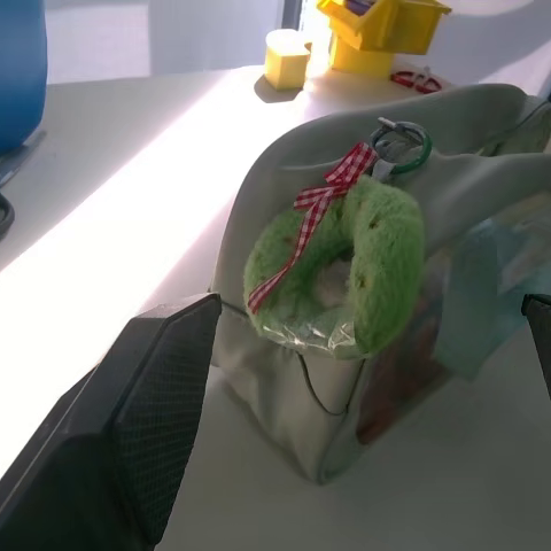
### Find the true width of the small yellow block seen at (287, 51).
~5.8 cm

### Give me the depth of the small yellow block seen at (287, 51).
~61.2 cm

